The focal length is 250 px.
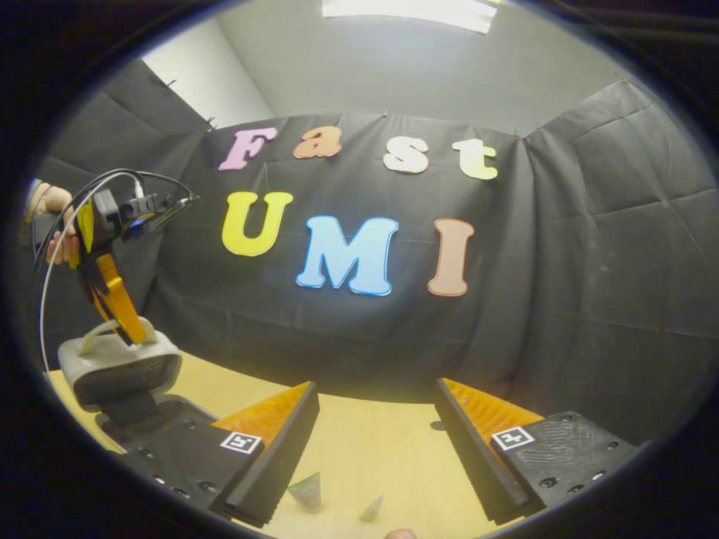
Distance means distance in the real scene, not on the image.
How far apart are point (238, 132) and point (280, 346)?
1.250 meters

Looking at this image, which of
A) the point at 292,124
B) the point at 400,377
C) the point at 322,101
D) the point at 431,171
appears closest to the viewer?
the point at 400,377

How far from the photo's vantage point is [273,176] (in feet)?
2.943

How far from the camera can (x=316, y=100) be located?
1.849 meters

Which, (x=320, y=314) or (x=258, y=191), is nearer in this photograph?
(x=320, y=314)

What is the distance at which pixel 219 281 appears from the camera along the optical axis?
82.8 cm

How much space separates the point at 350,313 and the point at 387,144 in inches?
30.57

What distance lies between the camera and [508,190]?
786 millimetres

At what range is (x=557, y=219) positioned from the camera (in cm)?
64.0

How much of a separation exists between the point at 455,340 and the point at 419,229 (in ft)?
1.458

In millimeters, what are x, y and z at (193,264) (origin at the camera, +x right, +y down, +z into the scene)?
(-716, -29, 851)

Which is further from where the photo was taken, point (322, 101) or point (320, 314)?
point (322, 101)

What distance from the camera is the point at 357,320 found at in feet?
2.487

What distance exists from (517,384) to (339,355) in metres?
0.650

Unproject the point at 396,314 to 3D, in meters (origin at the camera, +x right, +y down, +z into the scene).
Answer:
(0.118, 0.165, 0.748)

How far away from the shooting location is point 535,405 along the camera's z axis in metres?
0.505

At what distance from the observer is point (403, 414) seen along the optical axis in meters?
0.540

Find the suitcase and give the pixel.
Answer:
(120, 366)
